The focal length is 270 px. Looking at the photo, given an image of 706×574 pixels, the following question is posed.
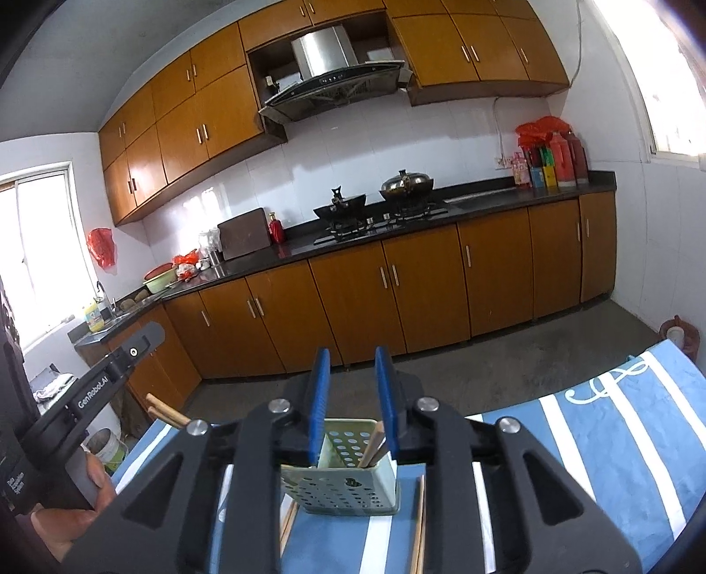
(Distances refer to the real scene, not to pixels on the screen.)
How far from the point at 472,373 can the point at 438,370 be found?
0.628 ft

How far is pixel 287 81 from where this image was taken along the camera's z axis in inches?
57.28

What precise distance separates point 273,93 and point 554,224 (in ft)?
6.315

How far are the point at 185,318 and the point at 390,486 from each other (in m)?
1.742

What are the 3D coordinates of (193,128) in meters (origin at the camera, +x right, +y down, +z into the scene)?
(-1.015, -1.015, 1.290)

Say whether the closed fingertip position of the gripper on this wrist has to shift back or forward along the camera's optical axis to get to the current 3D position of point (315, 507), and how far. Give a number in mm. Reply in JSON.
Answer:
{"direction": "forward", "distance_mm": 129}

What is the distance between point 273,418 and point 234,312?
1.564m

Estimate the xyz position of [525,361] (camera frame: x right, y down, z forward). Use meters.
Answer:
(0.892, 0.380, 1.147)

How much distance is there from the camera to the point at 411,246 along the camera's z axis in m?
1.258

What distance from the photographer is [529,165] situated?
54.81 inches

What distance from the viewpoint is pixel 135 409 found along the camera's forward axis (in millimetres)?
1136

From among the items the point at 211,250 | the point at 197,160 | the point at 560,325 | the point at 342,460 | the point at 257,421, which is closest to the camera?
the point at 257,421

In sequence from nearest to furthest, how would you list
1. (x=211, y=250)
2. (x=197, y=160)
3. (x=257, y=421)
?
(x=257, y=421), (x=197, y=160), (x=211, y=250)

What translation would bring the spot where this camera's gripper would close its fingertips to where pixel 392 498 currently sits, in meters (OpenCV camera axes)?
(0.045, 0.202, 0.108)

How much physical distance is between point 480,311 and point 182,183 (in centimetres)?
211.0

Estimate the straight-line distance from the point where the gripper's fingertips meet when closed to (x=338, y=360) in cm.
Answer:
146.3

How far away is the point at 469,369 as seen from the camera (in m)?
1.264

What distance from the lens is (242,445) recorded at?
0.197 feet

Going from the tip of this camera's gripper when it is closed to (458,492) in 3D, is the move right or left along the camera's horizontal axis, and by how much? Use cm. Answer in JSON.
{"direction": "right", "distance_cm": 2.3}

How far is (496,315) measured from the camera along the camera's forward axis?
1345 millimetres

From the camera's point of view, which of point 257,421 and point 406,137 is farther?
point 406,137

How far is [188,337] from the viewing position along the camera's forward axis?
1603 mm

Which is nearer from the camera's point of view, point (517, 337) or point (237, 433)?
point (237, 433)

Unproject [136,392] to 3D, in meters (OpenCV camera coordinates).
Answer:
(-1.272, 0.618, 1.128)

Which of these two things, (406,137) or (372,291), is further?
(406,137)

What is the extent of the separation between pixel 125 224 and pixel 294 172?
162.3cm

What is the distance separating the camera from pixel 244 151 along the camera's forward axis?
1514 mm
